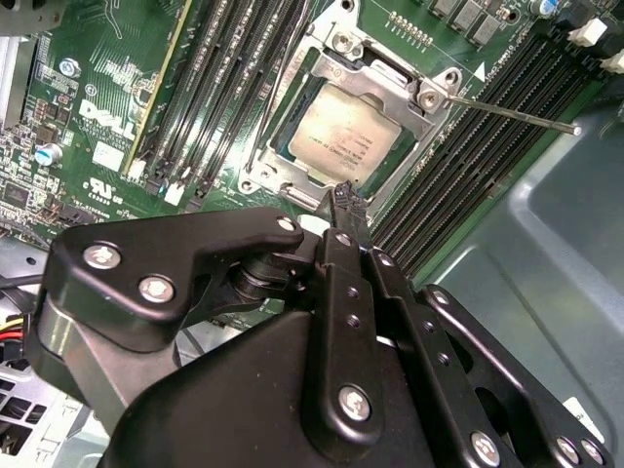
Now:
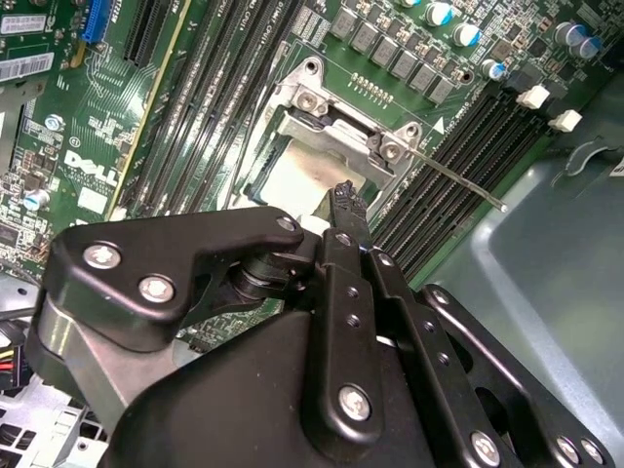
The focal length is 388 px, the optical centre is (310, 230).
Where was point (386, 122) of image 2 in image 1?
[424, 68]
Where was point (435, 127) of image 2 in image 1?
[476, 73]
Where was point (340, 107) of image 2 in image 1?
[377, 48]
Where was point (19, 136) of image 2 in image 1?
[32, 83]
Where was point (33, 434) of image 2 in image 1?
[43, 408]
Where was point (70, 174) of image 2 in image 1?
[85, 126]
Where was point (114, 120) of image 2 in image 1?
[134, 65]
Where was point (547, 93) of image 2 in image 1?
[604, 27]
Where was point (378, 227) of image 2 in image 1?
[411, 186]
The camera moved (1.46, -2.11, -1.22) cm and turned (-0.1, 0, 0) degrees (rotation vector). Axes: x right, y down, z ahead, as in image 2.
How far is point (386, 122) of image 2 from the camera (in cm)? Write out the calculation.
In image 1: (424, 68)
Lens distortion: small
Without the rotation = (424, 68) rotated by (0.1, 0, 0) degrees = (424, 67)
Disparity in y = 67 - 122 = -55 px
Pixels from centre = 67 - 230 = -163 px
Depth = (focal length * move down - pixels from centre * move ahead) / disparity = (388 * (-2.11) - (-163) * (-1.22)) / (-55) = (-818.68 - 198.86) / (-55) = -1017.54 / (-55) = 18.5 cm
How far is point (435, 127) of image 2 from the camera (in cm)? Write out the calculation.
In image 1: (476, 73)
Lens distortion: small
Without the rotation = (476, 73) rotated by (0.1, 0, 0) degrees = (476, 72)
Disparity in y = 72 - 127 = -55 px
Pixels from centre = 72 - 230 = -158 px
Depth = (focal length * move down - pixels from centre * move ahead) / disparity = (388 * (-2.11) - (-158) * (-1.22)) / (-55) = (-818.68 - 192.76) / (-55) = -1011.44 / (-55) = 18.4 cm
